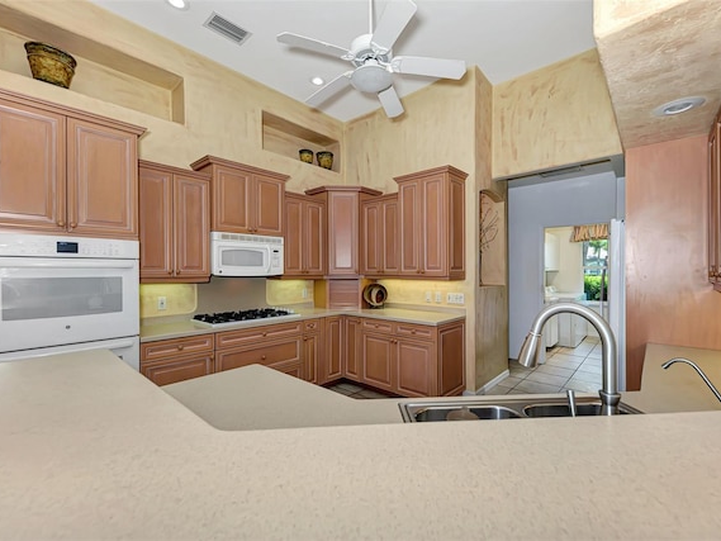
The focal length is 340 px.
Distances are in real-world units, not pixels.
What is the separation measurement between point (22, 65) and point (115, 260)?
190 cm

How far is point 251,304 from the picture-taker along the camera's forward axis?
3.98 m

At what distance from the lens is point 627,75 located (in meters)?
1.48

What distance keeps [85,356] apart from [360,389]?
2987mm

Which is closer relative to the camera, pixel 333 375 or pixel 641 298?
pixel 641 298

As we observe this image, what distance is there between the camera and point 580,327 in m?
6.16

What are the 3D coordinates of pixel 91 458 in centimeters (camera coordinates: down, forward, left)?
(33, 63, 48)

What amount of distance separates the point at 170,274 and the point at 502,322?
3.72 metres

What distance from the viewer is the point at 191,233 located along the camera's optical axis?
3203 mm

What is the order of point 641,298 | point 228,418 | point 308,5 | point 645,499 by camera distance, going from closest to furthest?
point 645,499
point 228,418
point 641,298
point 308,5

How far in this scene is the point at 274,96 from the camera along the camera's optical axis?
421 cm

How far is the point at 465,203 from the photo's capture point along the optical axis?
3730mm

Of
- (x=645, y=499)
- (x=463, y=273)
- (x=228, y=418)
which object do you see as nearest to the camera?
(x=645, y=499)

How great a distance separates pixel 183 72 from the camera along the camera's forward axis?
346cm

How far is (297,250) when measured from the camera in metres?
4.03

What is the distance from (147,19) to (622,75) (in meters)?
3.73

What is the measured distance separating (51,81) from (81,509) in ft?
11.7

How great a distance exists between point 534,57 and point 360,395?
13.2ft

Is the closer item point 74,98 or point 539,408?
point 539,408

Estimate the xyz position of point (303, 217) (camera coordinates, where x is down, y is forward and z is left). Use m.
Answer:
(-0.64, 4.08, 0.67)

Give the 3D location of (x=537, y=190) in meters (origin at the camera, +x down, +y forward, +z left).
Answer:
(-1.23, 5.11, -2.74)

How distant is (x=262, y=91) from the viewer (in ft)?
13.4
